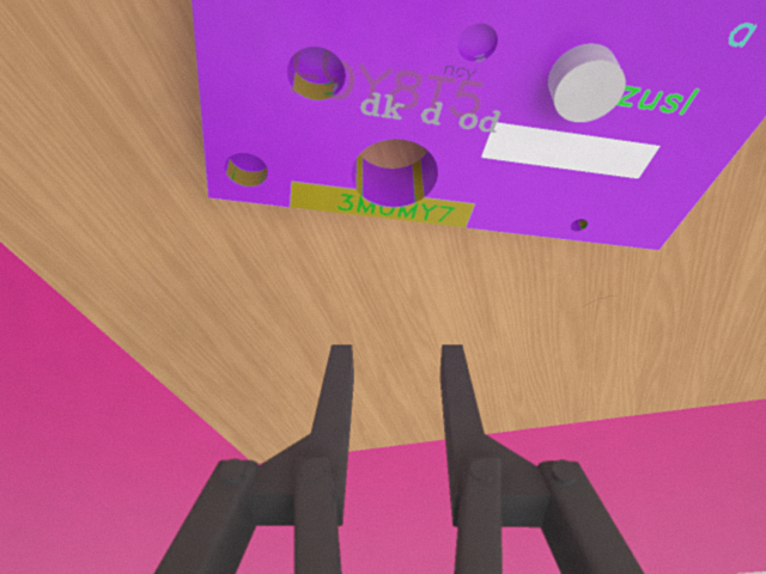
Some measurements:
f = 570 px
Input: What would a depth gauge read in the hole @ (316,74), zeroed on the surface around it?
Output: 9 millimetres.
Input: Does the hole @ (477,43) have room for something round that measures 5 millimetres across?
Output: Yes.
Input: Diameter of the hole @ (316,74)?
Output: 17 millimetres.
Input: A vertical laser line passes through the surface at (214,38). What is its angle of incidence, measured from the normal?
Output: 0 degrees.
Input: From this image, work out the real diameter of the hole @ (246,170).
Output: 14 millimetres.
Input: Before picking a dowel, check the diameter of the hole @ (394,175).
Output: 29 millimetres.
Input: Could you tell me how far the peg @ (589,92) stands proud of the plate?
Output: 9 millimetres.
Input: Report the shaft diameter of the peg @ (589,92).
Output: 19 millimetres.
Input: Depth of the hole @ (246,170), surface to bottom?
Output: 8 millimetres.
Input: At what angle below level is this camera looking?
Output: 39 degrees.
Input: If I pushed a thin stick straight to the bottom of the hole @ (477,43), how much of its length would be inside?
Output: 3 millimetres.
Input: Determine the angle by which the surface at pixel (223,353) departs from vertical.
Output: 90 degrees.
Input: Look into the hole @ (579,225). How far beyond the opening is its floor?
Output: 5 millimetres.
